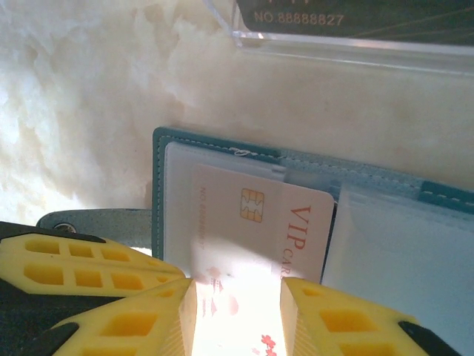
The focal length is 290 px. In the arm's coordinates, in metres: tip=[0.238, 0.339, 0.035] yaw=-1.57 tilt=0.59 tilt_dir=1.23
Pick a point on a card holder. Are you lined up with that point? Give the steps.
Card holder: at (401, 246)
Where the gripper would land: (260, 269)
Offset right in the image: about 0.043 m
Offset up in the image: about 0.018 m
Image right, in the arm's axes = (cos(yaw), sin(yaw)) = (cos(-1.57), sin(-1.57)) = (0.001, -1.000)
Image up, in the arm's axes = (-sin(yaw), cos(yaw)) = (1.000, 0.001)
Move = offset right * image right + offset up * image up = 0.043 * (0.001, -1.000) + 0.018 * (1.000, 0.001) = (0.018, -0.043) m
Target = tip + move = (0.238, 0.339) + (0.018, -0.043) = (0.256, 0.296) m
Length of the move = sqrt(0.018^2 + (-0.043)^2) = 0.047 m
Lined up (within 0.02 m)? 0.047 >= 0.02, so no
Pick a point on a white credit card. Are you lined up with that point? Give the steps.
White credit card: at (261, 229)
Where the gripper would land: (260, 269)
Offset right in the image: about 0.000 m
Offset up in the image: about 0.015 m
Image right, in the arm's axes = (cos(yaw), sin(yaw)) = (cos(-1.57), sin(-1.57)) = (0.001, -1.000)
Image up, in the arm's axes = (-sin(yaw), cos(yaw)) = (1.000, 0.001)
Move = offset right * image right + offset up * image up = 0.000 * (0.001, -1.000) + 0.015 * (1.000, 0.001) = (0.015, 0.000) m
Target = tip + move = (0.238, 0.339) + (0.015, 0.000) = (0.253, 0.339) m
Length of the move = sqrt(0.015^2 + 0.000^2) = 0.015 m
Lined up (within 0.02 m)? 0.015 < 0.02, so yes
